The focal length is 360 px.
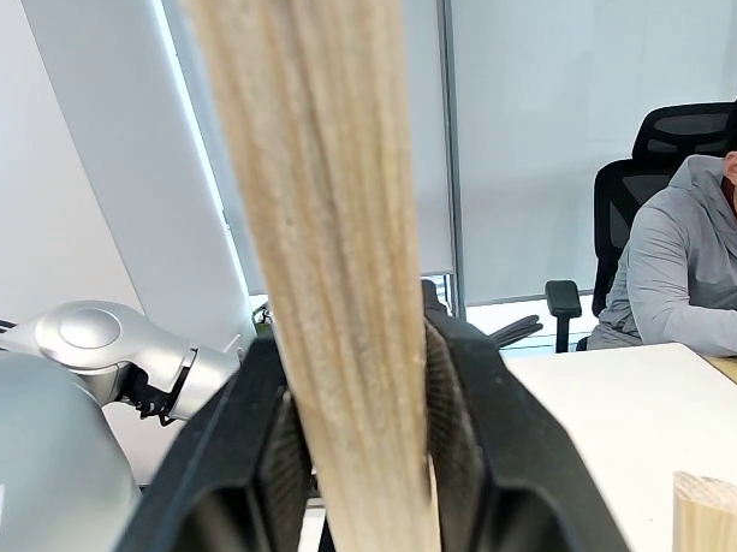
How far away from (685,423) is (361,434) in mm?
632

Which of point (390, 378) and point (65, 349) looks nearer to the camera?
point (390, 378)

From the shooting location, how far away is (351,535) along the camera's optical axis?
78mm

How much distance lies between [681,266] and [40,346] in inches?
39.17

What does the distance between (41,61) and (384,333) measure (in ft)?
4.007

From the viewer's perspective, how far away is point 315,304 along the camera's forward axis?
5.9cm

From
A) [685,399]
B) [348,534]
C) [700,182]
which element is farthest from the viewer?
[700,182]

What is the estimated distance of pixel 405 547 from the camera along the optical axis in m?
0.081

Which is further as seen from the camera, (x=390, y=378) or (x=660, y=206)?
(x=660, y=206)

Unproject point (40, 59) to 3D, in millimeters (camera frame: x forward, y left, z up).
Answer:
(868, 762, 502)

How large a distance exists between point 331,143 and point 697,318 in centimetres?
83.3

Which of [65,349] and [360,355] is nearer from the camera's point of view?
[360,355]

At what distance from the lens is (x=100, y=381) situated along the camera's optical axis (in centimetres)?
29.0

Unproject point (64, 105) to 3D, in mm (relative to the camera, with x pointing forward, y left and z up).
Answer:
(908, 734, 411)

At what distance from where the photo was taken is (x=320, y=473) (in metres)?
0.070

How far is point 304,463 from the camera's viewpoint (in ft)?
0.225

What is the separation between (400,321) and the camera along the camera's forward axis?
2.37 inches

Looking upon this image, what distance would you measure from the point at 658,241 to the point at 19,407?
0.994 meters

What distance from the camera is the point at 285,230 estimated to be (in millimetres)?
57

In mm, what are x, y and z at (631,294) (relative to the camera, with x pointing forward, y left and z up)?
(762, -554, -39)

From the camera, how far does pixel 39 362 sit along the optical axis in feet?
0.879

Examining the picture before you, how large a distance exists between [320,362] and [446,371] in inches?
0.90

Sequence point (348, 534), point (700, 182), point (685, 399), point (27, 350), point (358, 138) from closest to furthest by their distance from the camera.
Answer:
point (358, 138) → point (348, 534) → point (27, 350) → point (685, 399) → point (700, 182)
